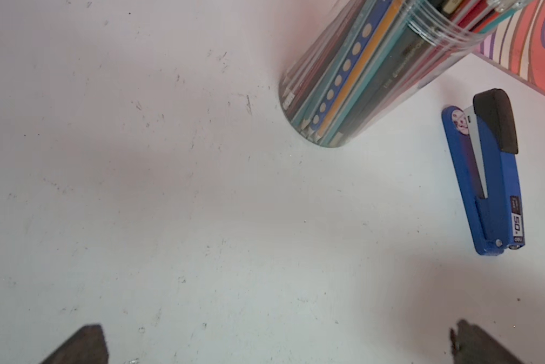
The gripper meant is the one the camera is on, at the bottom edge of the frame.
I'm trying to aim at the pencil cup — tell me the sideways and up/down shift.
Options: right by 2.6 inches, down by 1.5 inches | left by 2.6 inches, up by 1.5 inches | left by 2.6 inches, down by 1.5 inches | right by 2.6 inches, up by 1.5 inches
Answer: right by 2.6 inches, up by 1.5 inches
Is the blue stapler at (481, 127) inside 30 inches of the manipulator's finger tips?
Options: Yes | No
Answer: Yes
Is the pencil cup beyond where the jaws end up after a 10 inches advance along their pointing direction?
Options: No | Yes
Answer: No
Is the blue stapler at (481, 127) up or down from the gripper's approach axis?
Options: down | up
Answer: down
